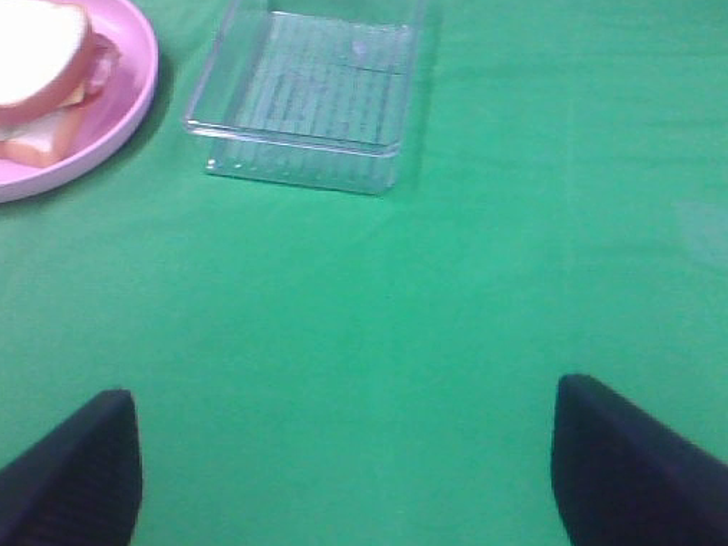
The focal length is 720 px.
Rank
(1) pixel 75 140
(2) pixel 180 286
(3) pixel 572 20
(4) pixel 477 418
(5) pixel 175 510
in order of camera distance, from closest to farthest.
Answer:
(5) pixel 175 510 → (4) pixel 477 418 → (2) pixel 180 286 → (1) pixel 75 140 → (3) pixel 572 20

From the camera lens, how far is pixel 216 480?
13.58 inches

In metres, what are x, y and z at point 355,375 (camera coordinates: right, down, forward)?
(-0.005, 0.054, 0.379)

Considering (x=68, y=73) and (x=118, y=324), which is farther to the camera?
(x=68, y=73)

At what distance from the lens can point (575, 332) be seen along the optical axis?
401 millimetres

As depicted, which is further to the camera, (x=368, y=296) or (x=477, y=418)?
(x=368, y=296)

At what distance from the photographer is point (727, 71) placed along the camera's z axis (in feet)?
1.747

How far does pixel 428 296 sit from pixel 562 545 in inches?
5.58

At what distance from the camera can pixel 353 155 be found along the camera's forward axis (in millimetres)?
457

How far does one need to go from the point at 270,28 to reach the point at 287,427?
12.60 inches

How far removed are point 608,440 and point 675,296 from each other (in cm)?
34.6

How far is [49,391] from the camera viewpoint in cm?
36.6

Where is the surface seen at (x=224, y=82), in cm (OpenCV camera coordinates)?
(-9.7, -13.2, 49.1)

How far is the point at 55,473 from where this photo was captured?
8.8 cm

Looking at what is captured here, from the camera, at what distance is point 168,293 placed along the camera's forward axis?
0.402 metres

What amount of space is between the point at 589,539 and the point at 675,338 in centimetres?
32.1

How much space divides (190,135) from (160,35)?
0.111 meters

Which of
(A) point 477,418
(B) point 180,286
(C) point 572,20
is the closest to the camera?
(A) point 477,418

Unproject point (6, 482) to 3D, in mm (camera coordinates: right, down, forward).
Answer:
(-43, 25, 87)

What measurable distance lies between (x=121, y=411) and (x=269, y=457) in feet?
0.832

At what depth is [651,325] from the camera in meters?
0.406

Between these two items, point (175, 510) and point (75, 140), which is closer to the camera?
point (175, 510)

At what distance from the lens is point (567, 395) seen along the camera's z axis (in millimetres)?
116
